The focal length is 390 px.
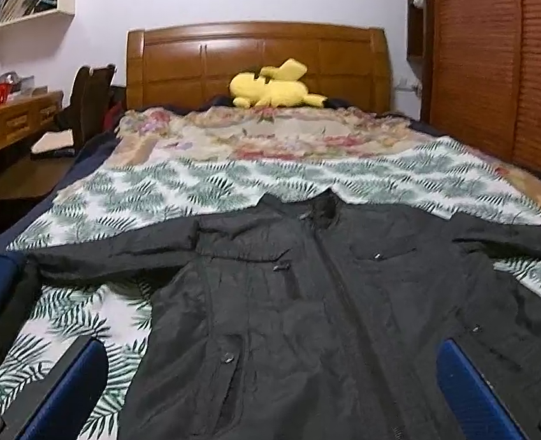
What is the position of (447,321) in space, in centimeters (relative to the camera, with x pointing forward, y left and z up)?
(40.9, -20.4, -11.6)

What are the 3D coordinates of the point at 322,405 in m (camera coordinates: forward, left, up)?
(0.303, -0.044, -0.156)

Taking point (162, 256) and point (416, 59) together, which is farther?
point (416, 59)

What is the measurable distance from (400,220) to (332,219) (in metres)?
0.127

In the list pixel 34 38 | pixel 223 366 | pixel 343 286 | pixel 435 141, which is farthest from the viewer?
pixel 34 38

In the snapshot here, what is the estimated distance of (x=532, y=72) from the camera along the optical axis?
1.007 m

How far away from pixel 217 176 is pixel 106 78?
0.895 m

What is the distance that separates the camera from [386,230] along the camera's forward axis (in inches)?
26.36

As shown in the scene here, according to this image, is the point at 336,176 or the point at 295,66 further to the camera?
the point at 295,66

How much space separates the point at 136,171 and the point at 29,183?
0.518 metres

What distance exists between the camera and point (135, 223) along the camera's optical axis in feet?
2.367

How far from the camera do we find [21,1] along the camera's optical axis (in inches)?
59.20

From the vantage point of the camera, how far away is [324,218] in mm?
720

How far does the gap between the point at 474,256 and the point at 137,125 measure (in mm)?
1431

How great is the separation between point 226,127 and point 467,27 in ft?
3.629

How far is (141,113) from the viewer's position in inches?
64.39

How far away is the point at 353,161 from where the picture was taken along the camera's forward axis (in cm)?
113.5

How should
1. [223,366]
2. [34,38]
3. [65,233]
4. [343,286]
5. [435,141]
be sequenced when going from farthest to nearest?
[34,38] > [435,141] > [65,233] > [343,286] > [223,366]

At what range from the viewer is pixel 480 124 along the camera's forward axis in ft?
4.475

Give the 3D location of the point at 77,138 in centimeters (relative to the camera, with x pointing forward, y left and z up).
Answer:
(129.6, 70.5, 30.1)

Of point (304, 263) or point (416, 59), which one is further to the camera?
point (416, 59)

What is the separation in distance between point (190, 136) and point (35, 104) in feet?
2.788

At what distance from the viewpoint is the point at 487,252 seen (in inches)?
22.69
